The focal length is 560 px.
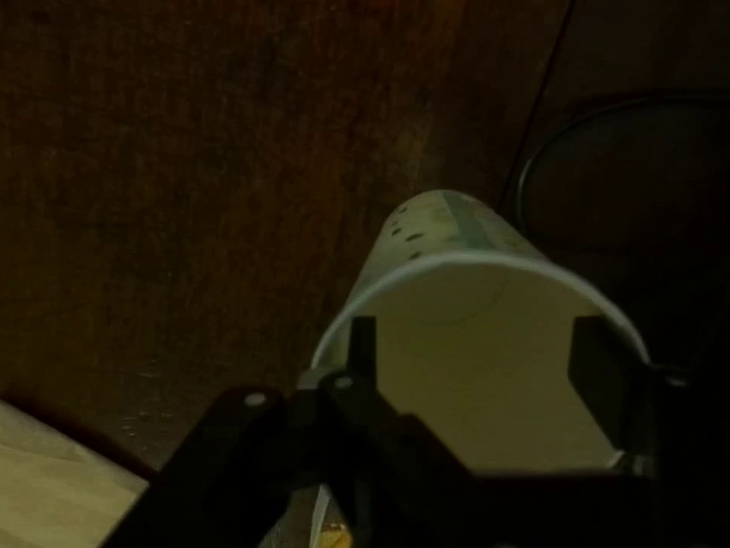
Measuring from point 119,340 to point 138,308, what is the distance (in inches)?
0.91

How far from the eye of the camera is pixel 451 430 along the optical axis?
0.195 metres

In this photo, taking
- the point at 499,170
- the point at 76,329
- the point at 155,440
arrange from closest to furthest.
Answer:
the point at 499,170, the point at 76,329, the point at 155,440

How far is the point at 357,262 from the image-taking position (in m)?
0.256

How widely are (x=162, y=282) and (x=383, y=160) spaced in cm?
11.9

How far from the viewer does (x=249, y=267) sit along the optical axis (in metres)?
0.259

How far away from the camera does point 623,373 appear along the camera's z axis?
0.131m

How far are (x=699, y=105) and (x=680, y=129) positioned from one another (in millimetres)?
11

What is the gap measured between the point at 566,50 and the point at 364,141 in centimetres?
8.5

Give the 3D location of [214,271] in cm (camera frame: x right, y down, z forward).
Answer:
(-7.0, -0.1, 26.0)

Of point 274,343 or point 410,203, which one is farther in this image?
point 274,343

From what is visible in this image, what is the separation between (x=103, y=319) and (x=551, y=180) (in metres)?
0.219

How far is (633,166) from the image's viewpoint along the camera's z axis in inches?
9.29

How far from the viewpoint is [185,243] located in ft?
0.834

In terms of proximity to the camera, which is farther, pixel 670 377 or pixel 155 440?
pixel 155 440

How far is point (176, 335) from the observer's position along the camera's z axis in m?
0.278

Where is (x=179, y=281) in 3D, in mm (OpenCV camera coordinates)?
(-87, 3, 263)

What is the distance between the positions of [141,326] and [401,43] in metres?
0.179

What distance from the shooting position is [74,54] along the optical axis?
21.9cm

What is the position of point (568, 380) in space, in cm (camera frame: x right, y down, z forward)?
(6.2, 3.2, 16.8)

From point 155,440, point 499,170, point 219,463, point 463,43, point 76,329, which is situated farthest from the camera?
point 155,440

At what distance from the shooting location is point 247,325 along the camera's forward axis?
0.897 feet
